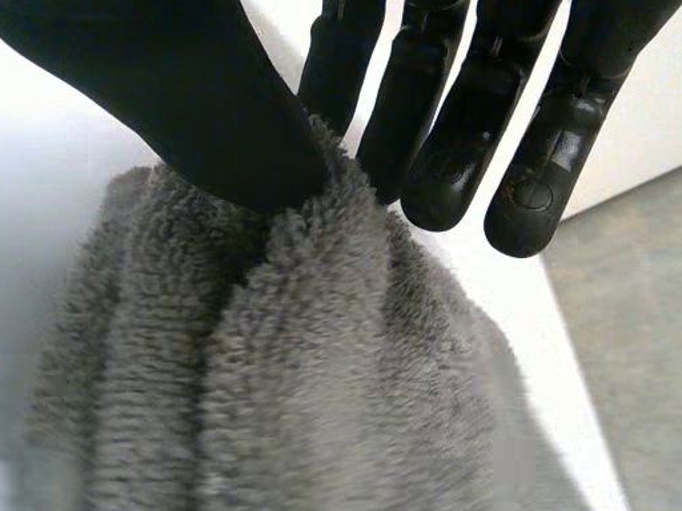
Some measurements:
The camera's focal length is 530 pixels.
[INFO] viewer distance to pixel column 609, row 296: 736 mm
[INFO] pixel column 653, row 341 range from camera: 668 mm
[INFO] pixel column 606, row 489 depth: 564 mm
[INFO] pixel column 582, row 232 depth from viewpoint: 818 mm
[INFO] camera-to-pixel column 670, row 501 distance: 572 mm
